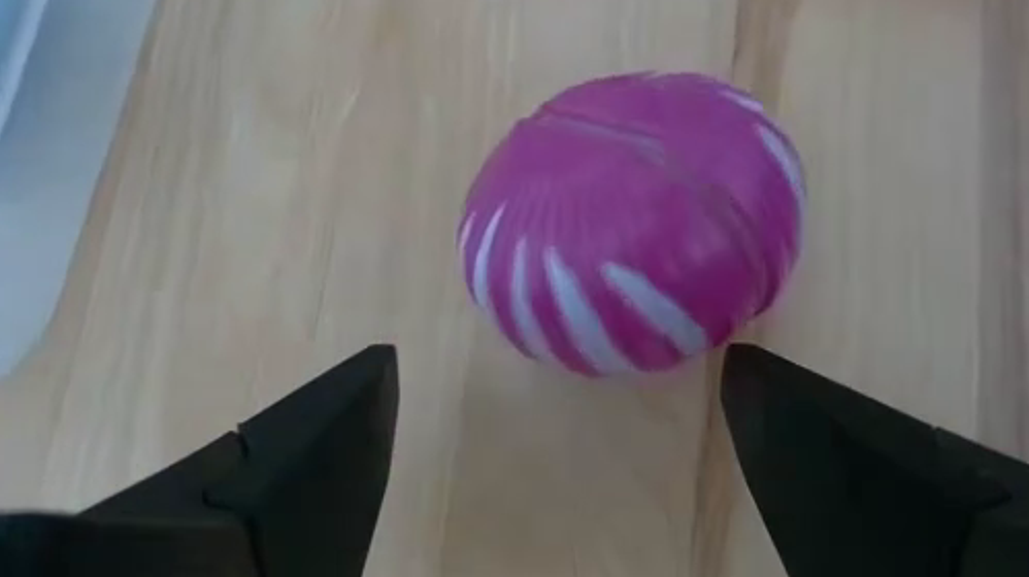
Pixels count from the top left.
would the pink ball be more than 110 mm across
Answer in JSON.

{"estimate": false}

Report the depth value at the pink ball. Give it in mm. Answer in JSON.

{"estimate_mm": 89}

